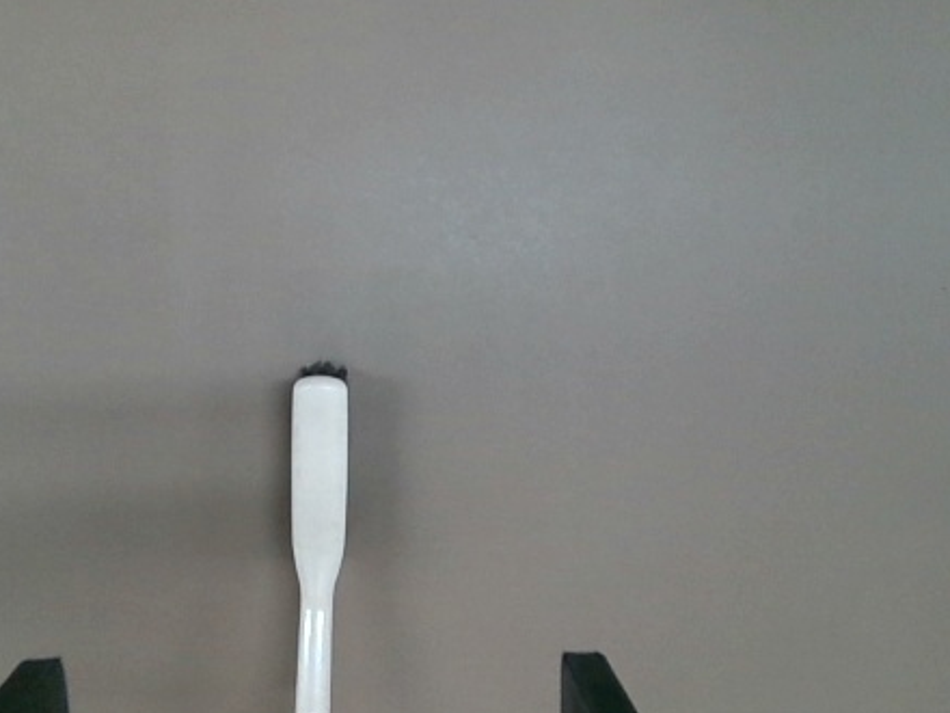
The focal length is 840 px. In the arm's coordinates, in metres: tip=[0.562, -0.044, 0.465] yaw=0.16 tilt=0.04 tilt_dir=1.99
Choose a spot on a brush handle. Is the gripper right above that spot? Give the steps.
Brush handle: at (314, 625)
Spot straight below the gripper: (357, 396)
Error right in the picture ≈ -0.032 m
Error up in the picture ≈ -0.153 m
Picture right, in the arm's axes = (cos(yaw), sin(yaw)) = (cos(0.16), sin(0.16)) = (0.987, 0.159)
Picture up, in the arm's axes = (-sin(yaw), cos(yaw)) = (-0.159, 0.987)
Move = error right × picture right + error up × picture up = -0.032 × (0.987, 0.159) + (-0.153) × (-0.159, 0.987) = (-0.007, -0.156) m
Target = tip + move = (0.562, -0.044) + (-0.007, -0.156) = (0.555, -0.200) m
Distance to move = √((-0.007)² + (-0.156)²) = 0.156 m
Lined up (within 0.02 m)? 0.156 ≥ 0.02, so no
